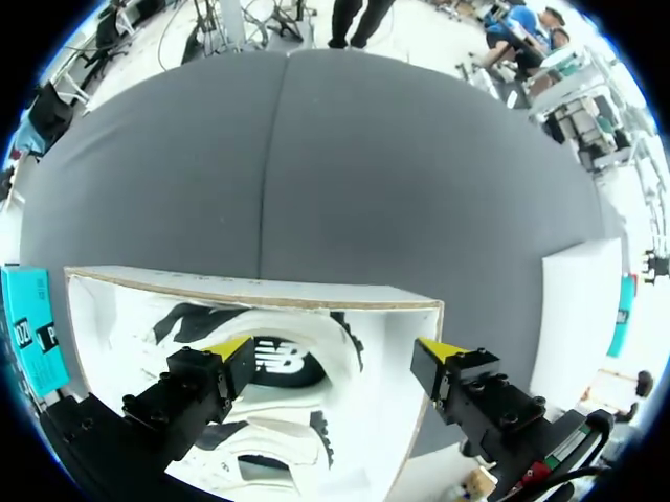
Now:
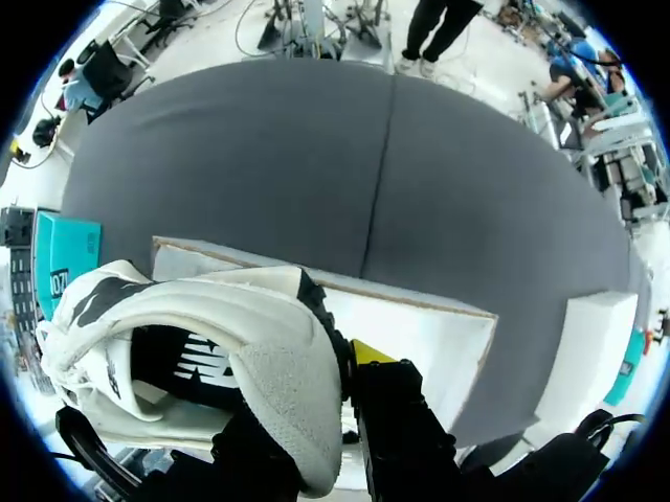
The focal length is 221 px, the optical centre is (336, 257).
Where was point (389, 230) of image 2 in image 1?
[284, 219]
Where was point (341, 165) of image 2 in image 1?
[226, 158]
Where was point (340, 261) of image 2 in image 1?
[234, 267]
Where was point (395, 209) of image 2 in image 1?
[288, 193]
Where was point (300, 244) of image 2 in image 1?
[192, 254]
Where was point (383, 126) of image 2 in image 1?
[273, 105]
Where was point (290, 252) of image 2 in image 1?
[184, 265]
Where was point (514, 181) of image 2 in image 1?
[447, 136]
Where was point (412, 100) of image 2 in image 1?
[309, 72]
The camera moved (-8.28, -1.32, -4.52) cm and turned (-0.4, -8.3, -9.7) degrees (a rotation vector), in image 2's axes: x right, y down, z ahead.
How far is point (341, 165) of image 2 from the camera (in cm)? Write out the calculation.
In image 1: (226, 158)
Lens distortion: too large to triangulate
Depth ≈ 27.9 cm
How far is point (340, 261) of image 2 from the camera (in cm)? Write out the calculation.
In image 1: (234, 267)
Lens distortion: too large to triangulate
Depth ≈ 27.9 cm
